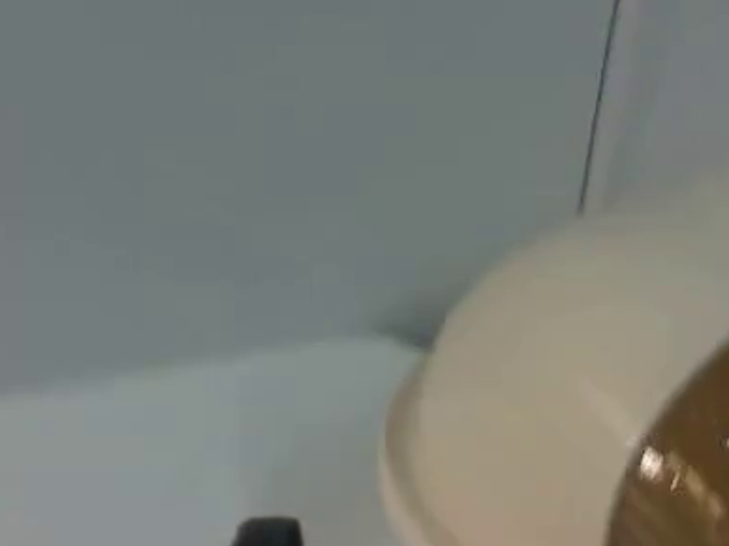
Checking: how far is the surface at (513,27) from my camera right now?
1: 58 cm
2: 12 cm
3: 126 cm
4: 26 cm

1: 58 cm

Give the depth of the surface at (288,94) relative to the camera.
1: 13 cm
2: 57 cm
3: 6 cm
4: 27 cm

2: 57 cm

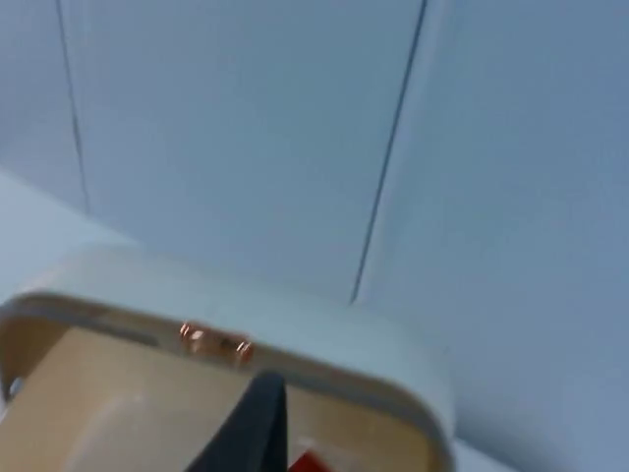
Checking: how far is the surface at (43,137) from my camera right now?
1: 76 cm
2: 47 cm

1: 76 cm

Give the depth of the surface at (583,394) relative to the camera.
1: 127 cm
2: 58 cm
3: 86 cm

2: 58 cm

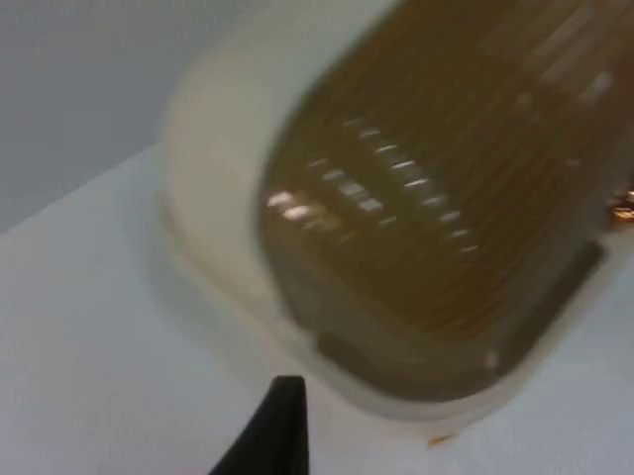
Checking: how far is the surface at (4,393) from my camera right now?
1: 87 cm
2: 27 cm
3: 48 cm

3: 48 cm

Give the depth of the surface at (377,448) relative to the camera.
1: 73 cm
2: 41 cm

2: 41 cm

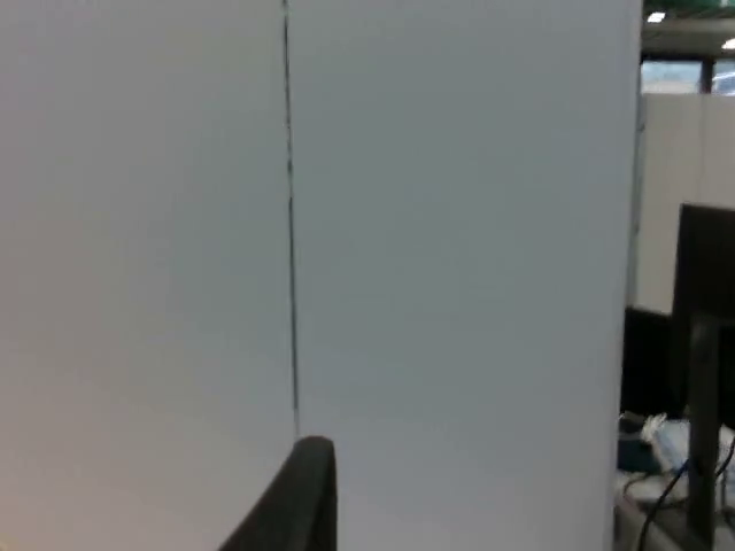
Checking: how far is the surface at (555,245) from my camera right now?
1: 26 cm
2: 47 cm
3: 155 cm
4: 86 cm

4: 86 cm

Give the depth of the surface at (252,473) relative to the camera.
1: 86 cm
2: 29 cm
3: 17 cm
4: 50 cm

1: 86 cm

